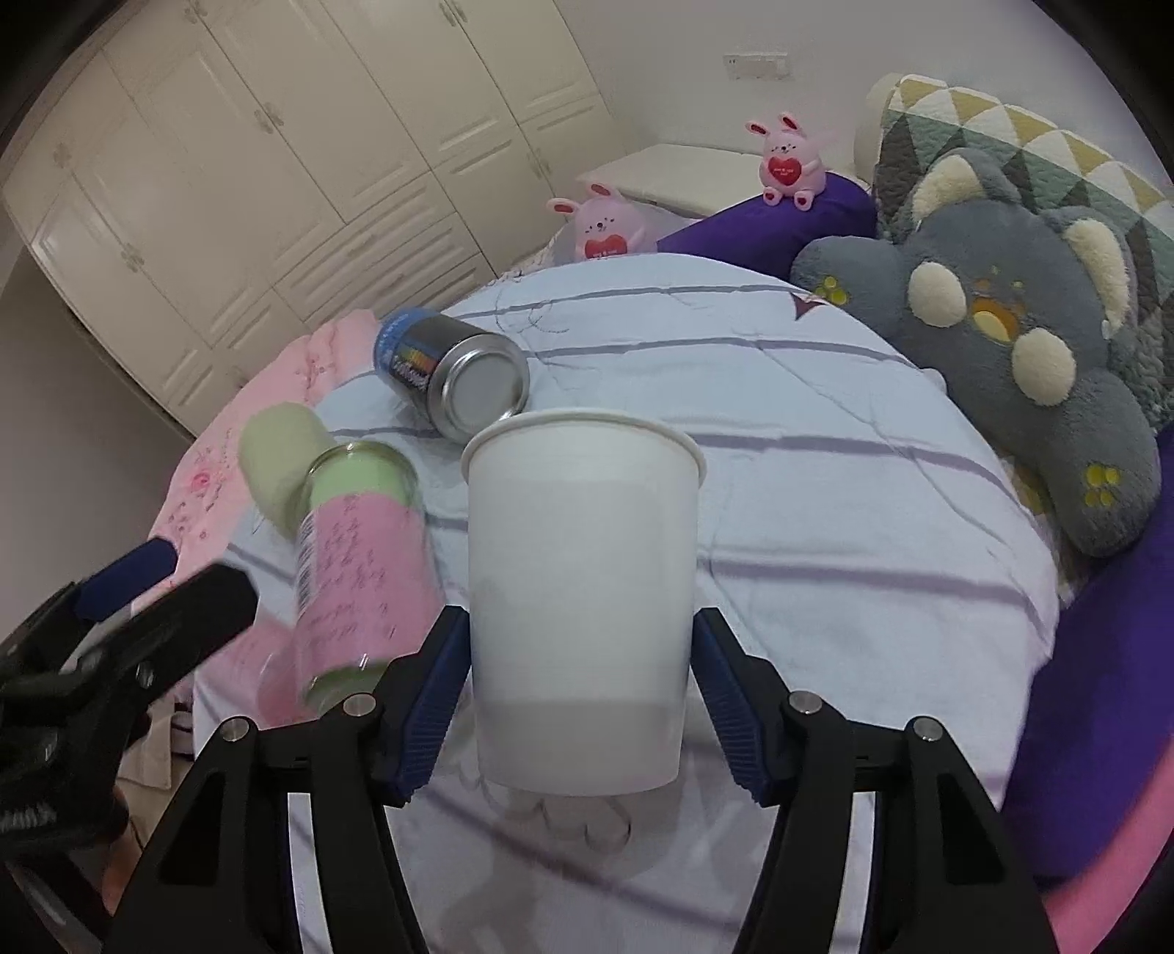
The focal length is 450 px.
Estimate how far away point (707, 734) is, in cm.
13.0
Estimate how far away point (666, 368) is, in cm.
22.9
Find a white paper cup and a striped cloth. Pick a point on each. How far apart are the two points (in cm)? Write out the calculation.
White paper cup: pixel (580, 498), depth ≈ 9.7 cm
Striped cloth: pixel (870, 551), depth ≈ 13.9 cm
Difference across the image ≈ 10.7 cm
Depth difference = 13.9 − 9.7 = 4.2 cm
Straight-line distance = √(difference across the image² + depth difference²) = √(10.7² + 4.2²) = 11.5 cm
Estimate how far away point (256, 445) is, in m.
0.248
